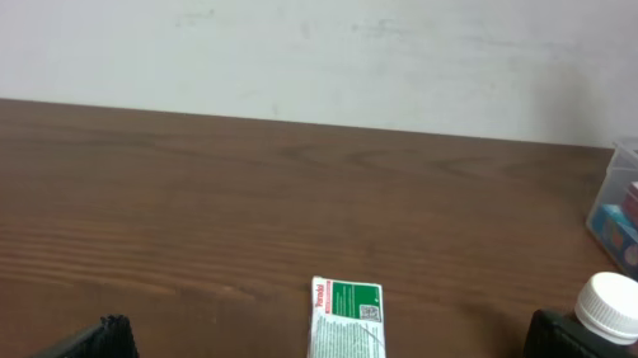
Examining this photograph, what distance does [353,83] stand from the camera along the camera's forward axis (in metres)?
0.586

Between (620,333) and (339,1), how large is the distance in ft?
1.544

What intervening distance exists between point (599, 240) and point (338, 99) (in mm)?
365

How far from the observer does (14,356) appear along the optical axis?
264 mm

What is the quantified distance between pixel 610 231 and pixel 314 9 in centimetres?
42.4

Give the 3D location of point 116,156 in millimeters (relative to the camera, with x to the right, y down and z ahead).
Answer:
(-245, -27, 499)

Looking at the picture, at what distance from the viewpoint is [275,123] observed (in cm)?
61.6

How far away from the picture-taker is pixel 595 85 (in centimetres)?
56.9

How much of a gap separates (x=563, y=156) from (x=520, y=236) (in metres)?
0.250

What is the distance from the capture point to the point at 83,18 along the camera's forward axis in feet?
1.850

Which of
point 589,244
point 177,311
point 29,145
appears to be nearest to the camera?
point 177,311

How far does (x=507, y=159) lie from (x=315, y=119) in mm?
279

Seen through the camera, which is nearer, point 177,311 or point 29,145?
point 177,311

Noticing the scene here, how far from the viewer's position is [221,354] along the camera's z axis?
277 millimetres

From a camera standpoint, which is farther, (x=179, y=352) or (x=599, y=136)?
(x=599, y=136)

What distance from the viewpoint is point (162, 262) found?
34.9 cm

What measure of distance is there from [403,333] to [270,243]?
144 millimetres

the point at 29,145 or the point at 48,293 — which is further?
the point at 29,145

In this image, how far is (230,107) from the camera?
61.7 cm

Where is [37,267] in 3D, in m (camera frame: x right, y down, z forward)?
(-0.229, 0.072, 0.333)

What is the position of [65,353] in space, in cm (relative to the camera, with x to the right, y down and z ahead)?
(-4.5, 3.1, 7.2)

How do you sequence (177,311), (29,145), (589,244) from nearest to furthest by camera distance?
(177,311), (589,244), (29,145)

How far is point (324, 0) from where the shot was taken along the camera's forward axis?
534 mm
